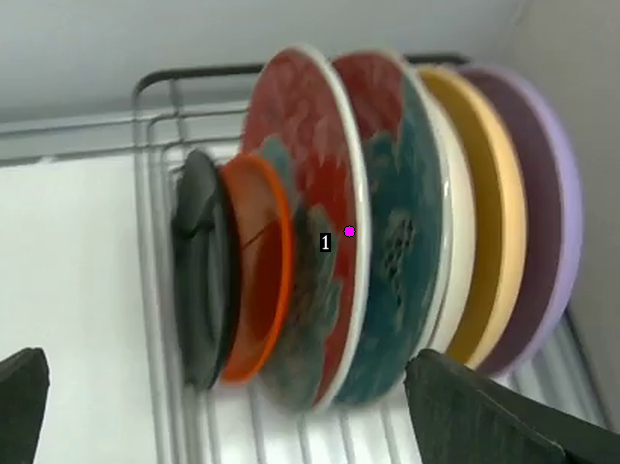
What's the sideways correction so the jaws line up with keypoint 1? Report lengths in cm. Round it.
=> About 6 centimeters right.
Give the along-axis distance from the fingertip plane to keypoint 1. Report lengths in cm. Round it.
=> Approximately 12 centimeters.
